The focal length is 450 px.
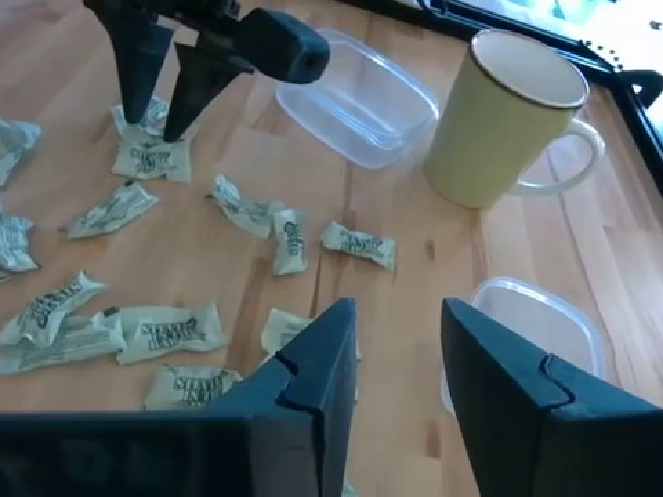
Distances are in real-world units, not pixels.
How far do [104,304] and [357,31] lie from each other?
0.422 metres

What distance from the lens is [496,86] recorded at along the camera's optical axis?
29.4 cm

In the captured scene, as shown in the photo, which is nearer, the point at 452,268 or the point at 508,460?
the point at 508,460

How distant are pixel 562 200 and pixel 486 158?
0.133 m

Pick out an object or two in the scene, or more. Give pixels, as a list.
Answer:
- clear bin (533,325)

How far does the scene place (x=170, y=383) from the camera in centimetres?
23.9

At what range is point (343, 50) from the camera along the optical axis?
0.432 m

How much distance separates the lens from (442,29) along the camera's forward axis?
1.874ft

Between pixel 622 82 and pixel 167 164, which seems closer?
pixel 167 164

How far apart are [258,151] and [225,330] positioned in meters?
0.160

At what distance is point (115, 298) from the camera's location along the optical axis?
0.886ft

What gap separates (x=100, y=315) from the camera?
0.254m

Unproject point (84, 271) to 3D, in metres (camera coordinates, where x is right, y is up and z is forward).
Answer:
(-0.144, -0.013, 0.276)

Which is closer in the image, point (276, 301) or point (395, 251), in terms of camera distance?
point (276, 301)

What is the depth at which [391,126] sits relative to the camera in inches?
16.52

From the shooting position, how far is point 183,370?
0.810ft

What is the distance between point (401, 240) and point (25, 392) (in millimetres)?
245

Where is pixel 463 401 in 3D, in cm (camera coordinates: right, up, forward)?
(2.7, -3.2, 9.1)
